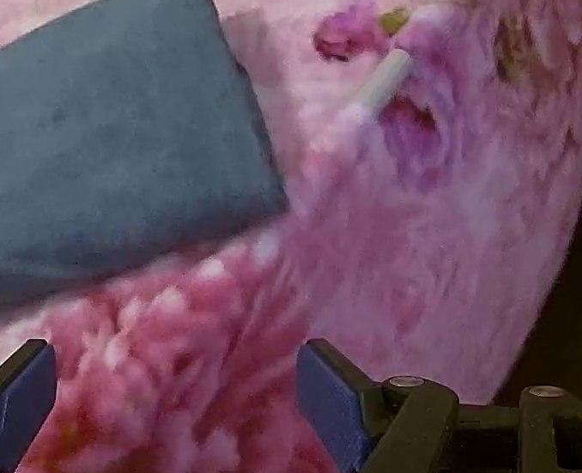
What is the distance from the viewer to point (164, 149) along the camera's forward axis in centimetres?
33.8

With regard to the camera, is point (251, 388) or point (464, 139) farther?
point (464, 139)

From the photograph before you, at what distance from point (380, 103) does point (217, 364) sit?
0.576 ft

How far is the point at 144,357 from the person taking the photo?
298mm

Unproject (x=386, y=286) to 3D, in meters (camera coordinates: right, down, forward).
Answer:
(0.060, 0.031, 0.395)

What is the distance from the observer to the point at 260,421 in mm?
349

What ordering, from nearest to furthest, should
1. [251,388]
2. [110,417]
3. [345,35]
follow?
[110,417], [251,388], [345,35]

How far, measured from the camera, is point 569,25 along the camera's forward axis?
523 mm

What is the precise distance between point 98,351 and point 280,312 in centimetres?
9.5

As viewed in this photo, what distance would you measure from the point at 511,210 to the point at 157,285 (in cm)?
30.5

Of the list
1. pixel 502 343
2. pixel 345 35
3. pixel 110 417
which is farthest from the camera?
pixel 502 343

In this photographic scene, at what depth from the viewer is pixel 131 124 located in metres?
0.355

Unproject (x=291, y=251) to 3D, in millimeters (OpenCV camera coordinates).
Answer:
(0, 8, 329)

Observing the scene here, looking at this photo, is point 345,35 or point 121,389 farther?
point 345,35

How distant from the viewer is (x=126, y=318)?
0.313m

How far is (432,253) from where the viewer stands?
16.61 inches

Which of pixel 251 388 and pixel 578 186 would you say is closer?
pixel 251 388

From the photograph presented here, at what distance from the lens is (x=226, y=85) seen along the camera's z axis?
35.4 cm

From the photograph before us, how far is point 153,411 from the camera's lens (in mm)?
294

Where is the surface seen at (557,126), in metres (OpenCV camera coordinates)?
(0.241, -0.092, 0.533)

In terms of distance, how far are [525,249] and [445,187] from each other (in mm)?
157

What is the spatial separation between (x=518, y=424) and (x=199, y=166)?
0.865ft
